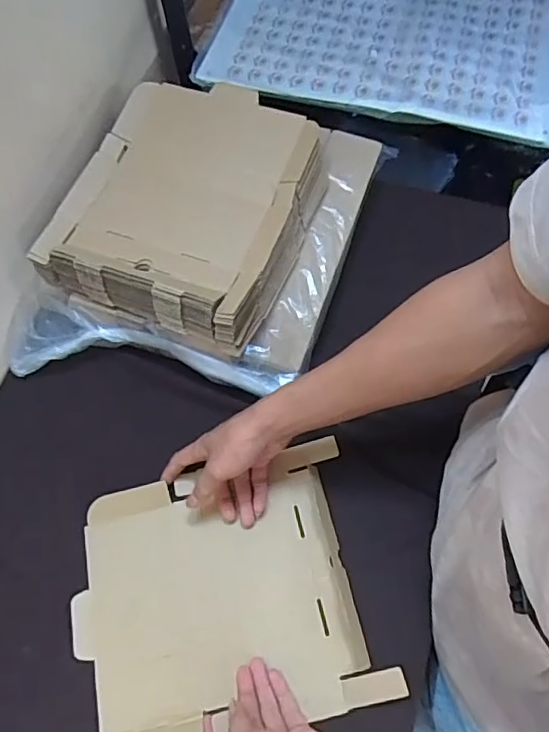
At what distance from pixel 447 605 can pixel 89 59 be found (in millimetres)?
802

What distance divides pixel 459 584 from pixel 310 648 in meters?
0.165

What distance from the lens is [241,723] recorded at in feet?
1.521

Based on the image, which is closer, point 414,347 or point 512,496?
point 512,496

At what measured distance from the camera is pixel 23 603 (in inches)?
21.95

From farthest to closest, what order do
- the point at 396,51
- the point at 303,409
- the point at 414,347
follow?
the point at 396,51 > the point at 303,409 > the point at 414,347

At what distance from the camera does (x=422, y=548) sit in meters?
0.567

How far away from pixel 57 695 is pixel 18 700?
0.115 ft

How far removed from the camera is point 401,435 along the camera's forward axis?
1.931ft

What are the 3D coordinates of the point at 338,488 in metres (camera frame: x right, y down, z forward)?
(0.070, 0.133, 0.593)

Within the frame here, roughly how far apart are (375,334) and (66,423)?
394 millimetres

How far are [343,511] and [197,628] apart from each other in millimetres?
190

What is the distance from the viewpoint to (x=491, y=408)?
1.661 feet

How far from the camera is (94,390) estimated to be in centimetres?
65.4

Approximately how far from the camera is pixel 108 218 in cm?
63.1

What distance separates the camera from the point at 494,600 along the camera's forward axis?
16.14 inches

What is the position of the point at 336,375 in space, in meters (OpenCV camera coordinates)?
(0.053, 0.009, 0.469)

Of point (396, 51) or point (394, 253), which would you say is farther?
point (396, 51)

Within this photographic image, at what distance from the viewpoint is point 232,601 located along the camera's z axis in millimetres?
563

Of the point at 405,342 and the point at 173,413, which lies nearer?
the point at 405,342

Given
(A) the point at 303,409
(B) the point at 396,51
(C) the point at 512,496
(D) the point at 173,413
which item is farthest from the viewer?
(B) the point at 396,51

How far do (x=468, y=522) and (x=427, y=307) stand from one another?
18.8 centimetres

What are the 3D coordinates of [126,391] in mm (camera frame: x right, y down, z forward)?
(-177, 31, 654)
